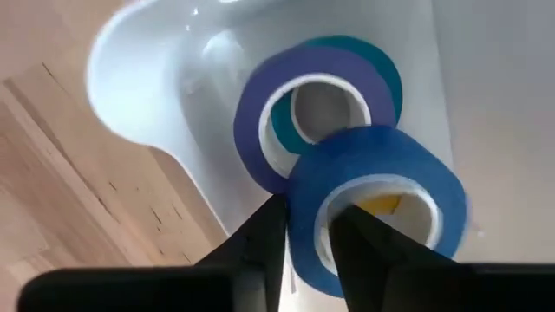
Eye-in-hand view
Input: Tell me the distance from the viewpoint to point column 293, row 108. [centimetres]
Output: ~12.8 centimetres
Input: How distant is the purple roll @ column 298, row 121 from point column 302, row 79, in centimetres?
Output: ~4.0 centimetres
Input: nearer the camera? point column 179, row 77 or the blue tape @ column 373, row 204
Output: the blue tape @ column 373, row 204
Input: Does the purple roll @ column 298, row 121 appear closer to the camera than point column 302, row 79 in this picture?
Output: no
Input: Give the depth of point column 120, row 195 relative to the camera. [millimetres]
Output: ~170 millimetres
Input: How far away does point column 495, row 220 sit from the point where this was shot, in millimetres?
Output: ~188 millimetres
